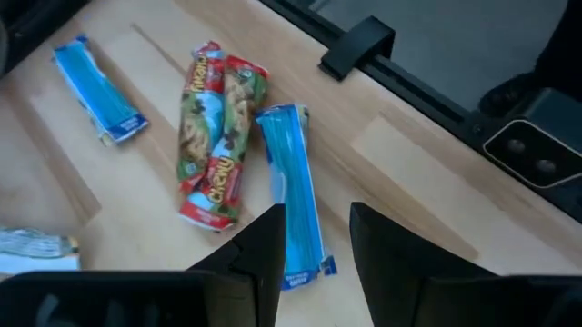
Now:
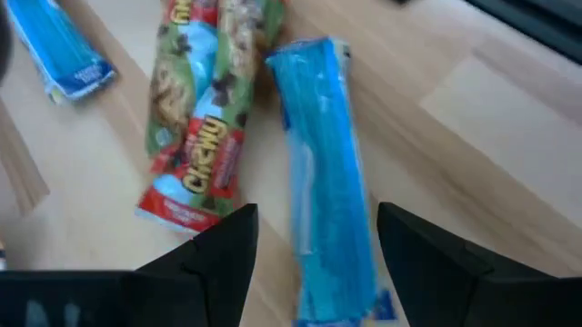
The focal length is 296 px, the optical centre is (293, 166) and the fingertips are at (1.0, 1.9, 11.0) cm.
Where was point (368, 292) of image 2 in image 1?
[319, 256]
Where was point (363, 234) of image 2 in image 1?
[314, 222]
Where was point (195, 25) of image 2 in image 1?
[207, 93]
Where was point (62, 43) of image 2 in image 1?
[109, 102]
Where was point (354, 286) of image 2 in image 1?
[310, 252]
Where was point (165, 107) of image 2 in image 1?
[192, 150]
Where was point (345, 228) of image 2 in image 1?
[303, 219]
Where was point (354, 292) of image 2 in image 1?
[310, 256]
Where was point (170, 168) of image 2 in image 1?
[195, 188]
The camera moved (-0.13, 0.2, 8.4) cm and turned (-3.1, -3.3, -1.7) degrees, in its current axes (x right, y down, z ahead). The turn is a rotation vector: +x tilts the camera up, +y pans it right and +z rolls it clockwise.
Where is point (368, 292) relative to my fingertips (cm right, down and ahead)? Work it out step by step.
Same point in image 1: (319, 256)
Lens distortion: small
Corrected for the turn = (319, 256) rotated by (3.1, 3.3, 1.7) degrees = (333, 240)
Shift in y = 240 − 292 = -52 px
Pixels from centre = 240 − 166 = 74 px
Depth = (focal length × move down − pixels from centre × move ahead) ÷ shift = (296 × 0.2 − 74 × 8.4) ÷ (-52) = (59.2 − 621.6) ÷ (-52) = -562.4 ÷ (-52) = 10.8 cm
Right of the camera = (x − centre x) × depth ÷ focal length = (368 − 293) × 10.8 ÷ 296 = 2.7 cm
Down from the camera = (y − centre y) × depth ÷ focal length = (292 − 166) × 10.8 ÷ 296 = 4.6 cm
From the fingertips = (right, down, depth) − fingertips = (2.7, 4.6, 10.8) − (1.0, 1.9, 11.0) = (1.7, 2.7, -0.2) cm
Would closing now pinch that exact spot? no
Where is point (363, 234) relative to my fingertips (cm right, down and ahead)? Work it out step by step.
Same point in image 1: (314, 222)
Lens distortion: small
Corrected for the turn = (314, 222) rotated by (3.1, 3.3, 1.7) degrees = (330, 207)
Shift in x = 330 − 363 = -33 px
Pixels from centre = 330 − 293 = 37 px
Depth = (focal length × move right − pixels from centre × move ahead) ÷ shift = (296 × (-0.13) − 37 × 8.4) ÷ (-33) = (-38.48 − 310.8) ÷ (-33) = -349.28 ÷ (-33) = 10.6 cm
Right of the camera = (x − centre x) × depth ÷ focal length = (363 − 293) × 10.6 ÷ 296 = 2.5 cm
Down from the camera = (y − centre y) × depth ÷ focal length = (234 − 166) × 10.6 ÷ 296 = 2.4 cm
From the fingertips = (right, down, depth) − fingertips = (2.5, 2.4, 10.6) − (1.0, 1.9, 11.0) = (1.5, 0.5, -0.4) cm
Would closing now pinch that exact spot? yes
